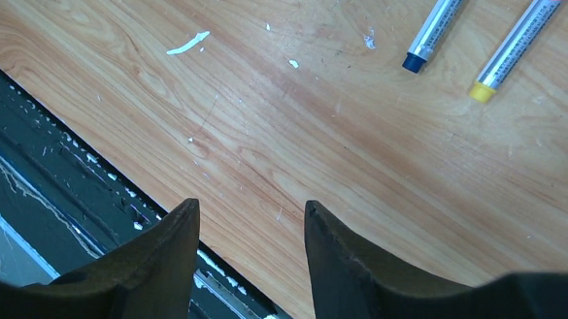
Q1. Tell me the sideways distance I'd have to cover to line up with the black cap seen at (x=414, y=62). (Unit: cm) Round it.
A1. Right 8 cm

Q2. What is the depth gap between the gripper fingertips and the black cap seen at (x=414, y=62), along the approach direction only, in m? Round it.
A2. About 0.07 m

